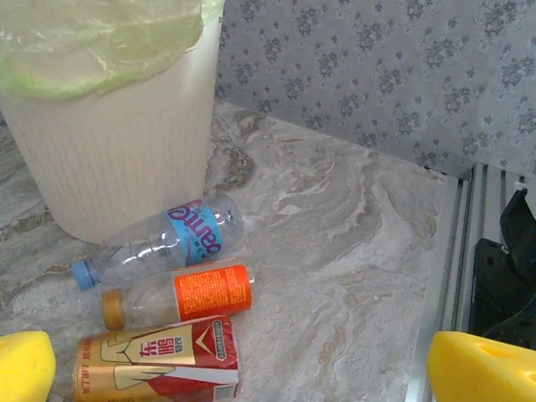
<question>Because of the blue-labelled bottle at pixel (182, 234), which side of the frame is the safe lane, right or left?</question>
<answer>right</answer>
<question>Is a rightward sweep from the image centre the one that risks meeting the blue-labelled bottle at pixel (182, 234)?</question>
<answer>no</answer>
